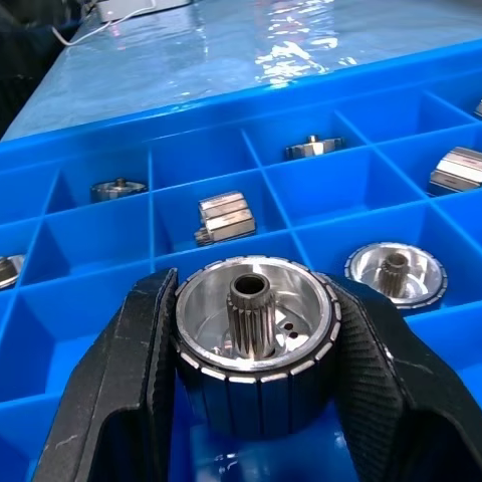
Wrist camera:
1. Depth to the roller at (250, 345), please. Use inches. Round it.
3 inches
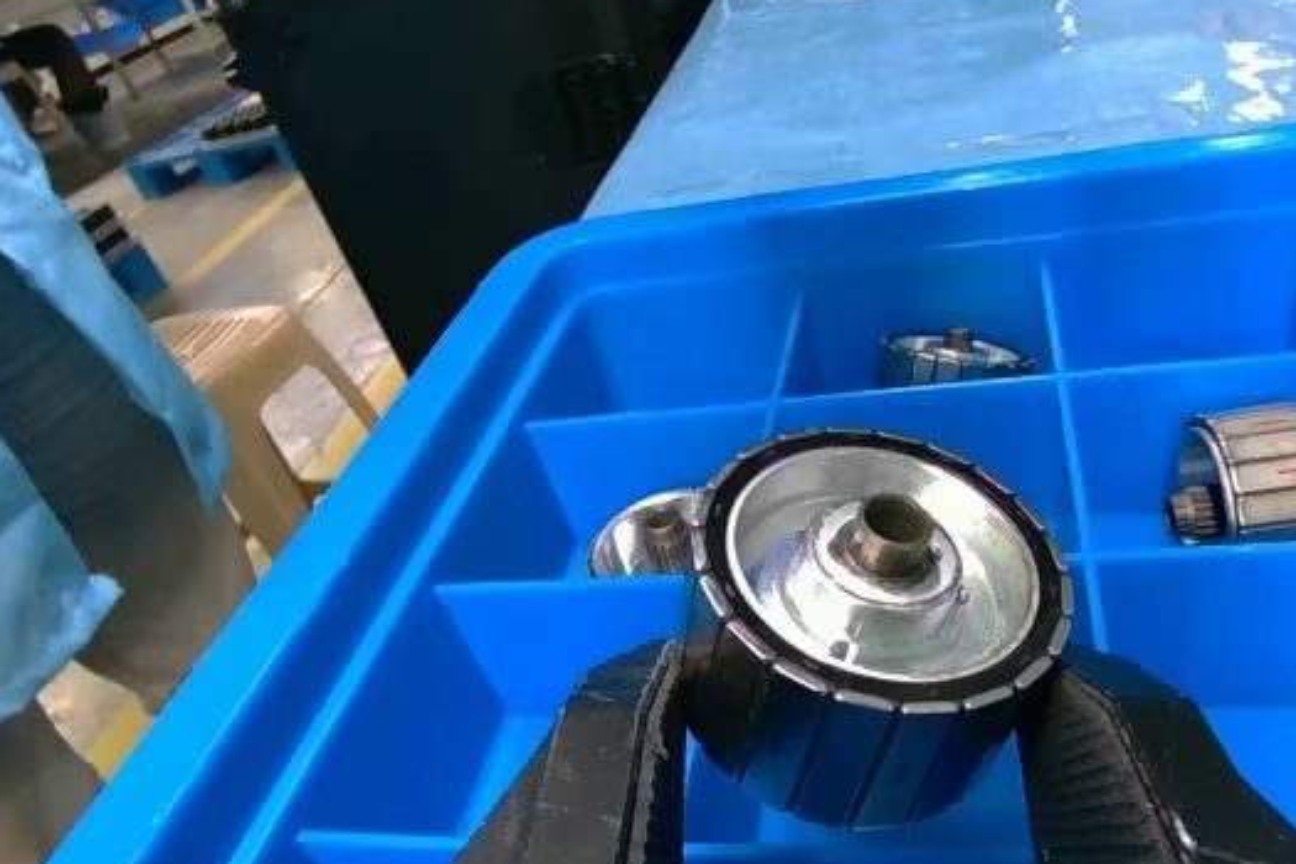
2. Depth to the roller at (875, 623), please. Use inches. Round it.
3 inches
